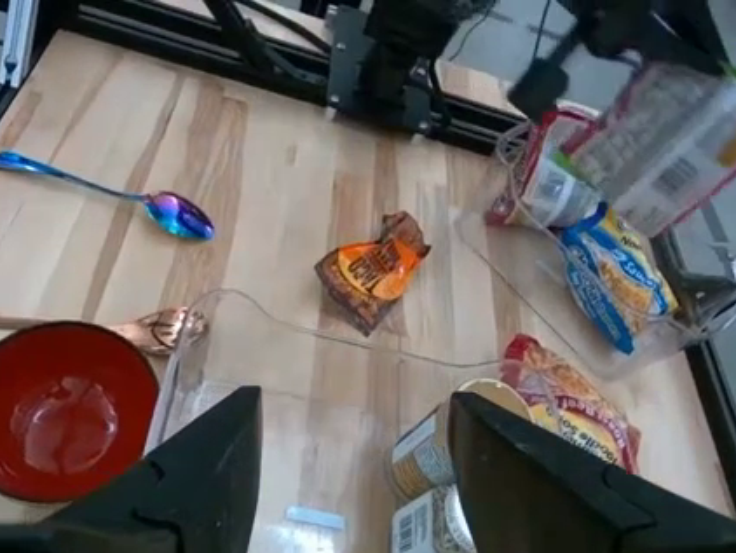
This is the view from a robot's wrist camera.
How far does the spoon near x=175, y=211 lie from the point of view of this shot in centimeters?
49.5

Estimate the actual length of the ramen packet near x=621, y=290. (Unit: centimeters)
12.6

What's the ramen packet near x=621, y=290's width in centimeters?
8.7

